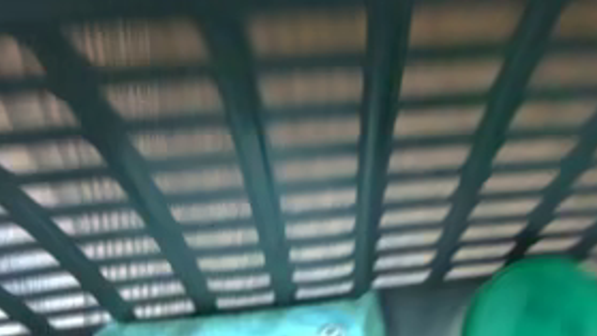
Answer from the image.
As for pixel <506, 182> and pixel <482, 9>, the farther away is pixel <506, 182>.
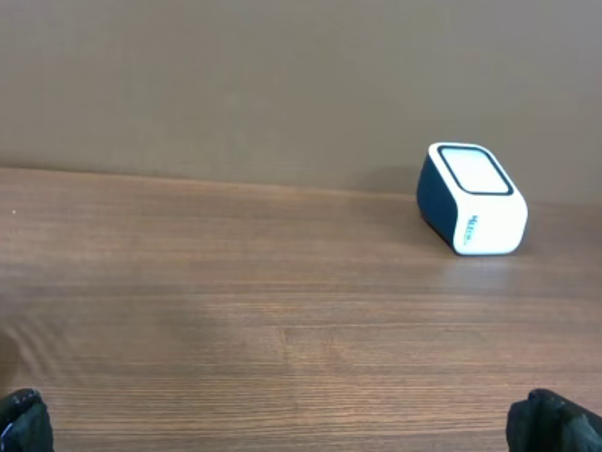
As for pixel <502, 35> and pixel <79, 257>, the farther away is pixel <502, 35>.
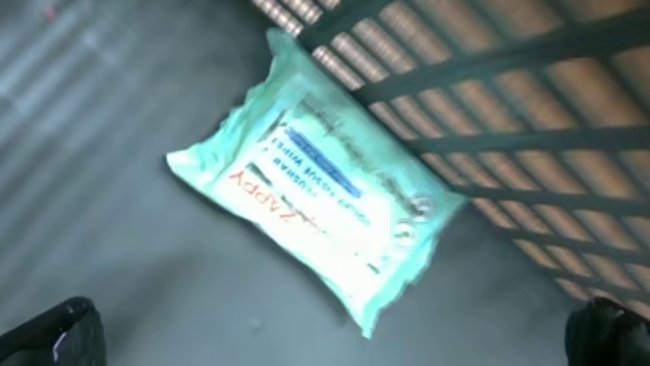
As for pixel <440, 42> and pixel <291, 103>, the farther away is pixel <291, 103>.
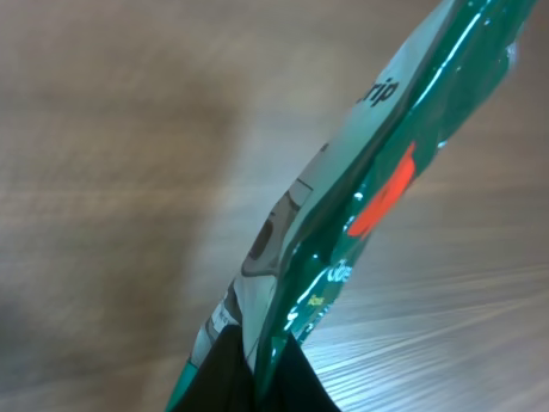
As for pixel <288, 377> and pixel <106, 168>, the farther away is pixel <106, 168>.
